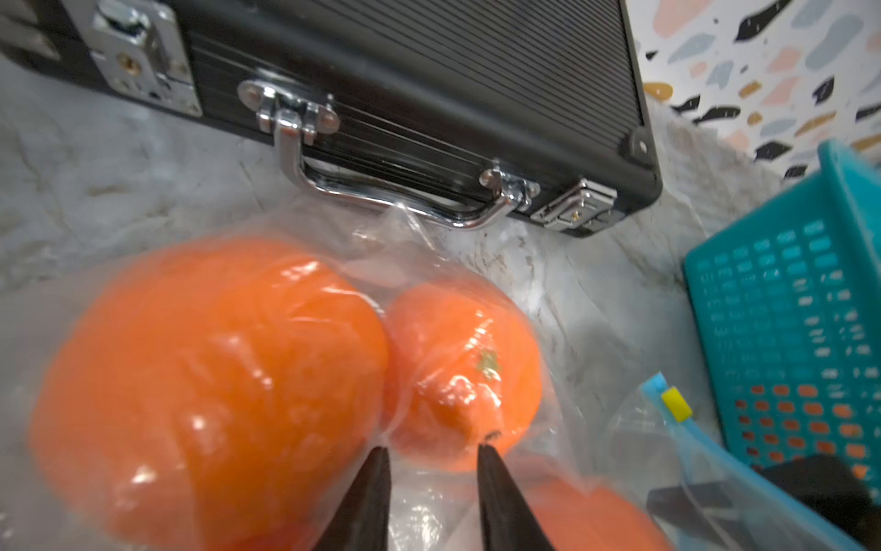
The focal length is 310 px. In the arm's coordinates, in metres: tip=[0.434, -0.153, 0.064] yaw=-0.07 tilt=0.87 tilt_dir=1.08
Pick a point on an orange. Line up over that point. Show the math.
Orange: pixel (231, 311)
Where the gripper would land: (386, 439)
Error right in the image ≈ -0.061 m
Error up in the image ≈ 0.039 m
Image right, in the arm's axes = (cos(yaw), sin(yaw)) = (cos(-0.07), sin(-0.07)) = (0.998, -0.070)
Image up, in the arm's axes = (-sin(yaw), cos(yaw)) = (0.070, 0.998)
Move = error right * image right + error up * image up = -0.061 * (0.998, -0.070) + 0.039 * (0.070, 0.998) = (-0.058, 0.043) m
New position = tip + move = (0.434, -0.153) + (-0.058, 0.043) = (0.376, -0.110) m
Length of the move = sqrt((-0.058)^2 + 0.043^2) = 0.072 m
Lined up before the move (within 0.02 m)? 0.072 >= 0.02, so no
